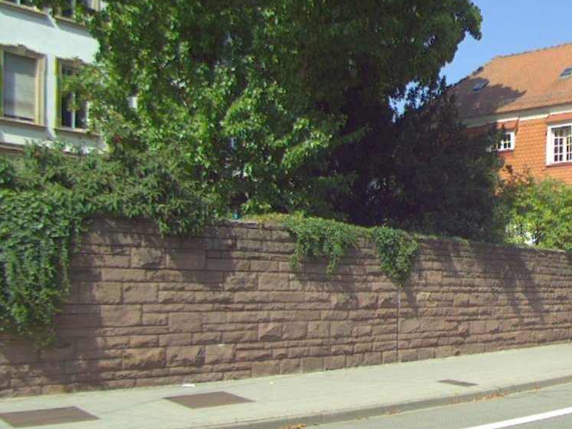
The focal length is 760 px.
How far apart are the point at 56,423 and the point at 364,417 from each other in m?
3.51

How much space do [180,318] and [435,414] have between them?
4.09 m

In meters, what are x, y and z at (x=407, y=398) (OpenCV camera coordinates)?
(1.66, 2.43, 10.30)

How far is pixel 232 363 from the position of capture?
12.0 metres

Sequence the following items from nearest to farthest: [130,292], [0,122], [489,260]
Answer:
1. [130,292]
2. [489,260]
3. [0,122]

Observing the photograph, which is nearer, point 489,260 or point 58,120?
point 489,260

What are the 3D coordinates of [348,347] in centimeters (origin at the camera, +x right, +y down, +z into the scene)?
(109, 225, 1340)

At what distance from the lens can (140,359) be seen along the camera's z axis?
36.6 ft

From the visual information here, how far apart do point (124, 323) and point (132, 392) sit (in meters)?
1.00

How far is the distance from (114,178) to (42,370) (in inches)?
106

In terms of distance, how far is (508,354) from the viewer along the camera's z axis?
15256 millimetres

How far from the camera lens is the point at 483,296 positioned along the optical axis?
638 inches

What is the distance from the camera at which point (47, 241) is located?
10.3 meters

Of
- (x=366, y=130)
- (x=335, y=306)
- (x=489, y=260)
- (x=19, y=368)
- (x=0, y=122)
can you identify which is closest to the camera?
(x=19, y=368)

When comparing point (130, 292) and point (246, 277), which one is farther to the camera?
point (246, 277)

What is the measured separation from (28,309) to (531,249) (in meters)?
11.6

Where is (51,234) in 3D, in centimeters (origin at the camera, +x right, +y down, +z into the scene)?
(-292, 27, 1049)

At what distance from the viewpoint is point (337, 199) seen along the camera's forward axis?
17.5 m

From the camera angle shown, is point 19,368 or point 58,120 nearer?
point 19,368

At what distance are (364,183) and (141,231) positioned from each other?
7747mm

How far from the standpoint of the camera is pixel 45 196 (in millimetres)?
10610

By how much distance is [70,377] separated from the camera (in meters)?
10.7

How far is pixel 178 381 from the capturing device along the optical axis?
1146 cm
